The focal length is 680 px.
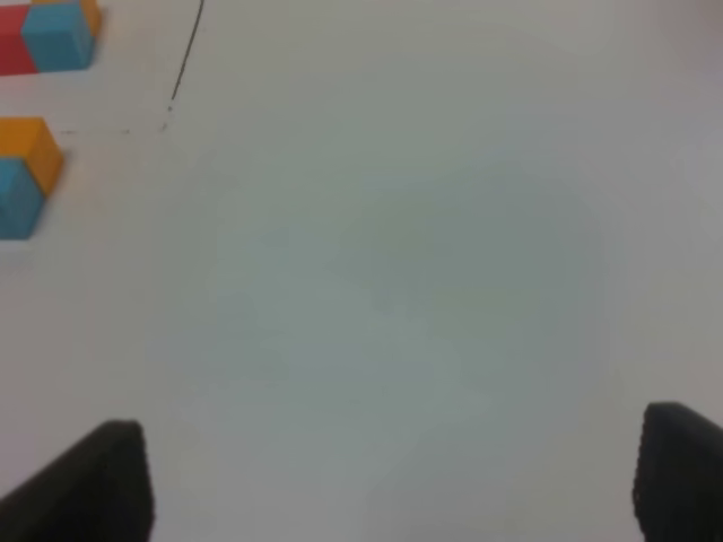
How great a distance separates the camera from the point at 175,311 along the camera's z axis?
37.2 cm

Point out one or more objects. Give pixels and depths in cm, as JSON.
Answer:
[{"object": "orange block", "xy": [28, 153], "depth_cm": 40.4}]

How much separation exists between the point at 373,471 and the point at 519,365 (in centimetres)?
9.2

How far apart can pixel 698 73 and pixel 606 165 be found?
0.122 m

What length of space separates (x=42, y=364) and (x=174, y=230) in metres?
0.104

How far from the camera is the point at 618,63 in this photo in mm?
492

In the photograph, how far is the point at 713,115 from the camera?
1.493ft

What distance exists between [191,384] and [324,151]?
0.593 ft

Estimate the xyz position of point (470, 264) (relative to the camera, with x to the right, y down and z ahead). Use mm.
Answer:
(63, -6, 384)

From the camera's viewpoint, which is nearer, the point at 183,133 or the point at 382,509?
the point at 382,509

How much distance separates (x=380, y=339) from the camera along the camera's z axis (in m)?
0.356

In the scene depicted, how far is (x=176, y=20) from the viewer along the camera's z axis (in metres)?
0.542

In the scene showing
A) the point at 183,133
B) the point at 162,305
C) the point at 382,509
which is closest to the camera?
the point at 382,509

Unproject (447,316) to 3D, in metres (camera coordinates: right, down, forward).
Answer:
(0.047, 0.022, 0.363)

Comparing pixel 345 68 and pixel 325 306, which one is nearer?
pixel 325 306

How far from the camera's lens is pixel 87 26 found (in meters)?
0.506

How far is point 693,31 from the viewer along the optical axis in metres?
0.513

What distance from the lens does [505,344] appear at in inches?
13.83
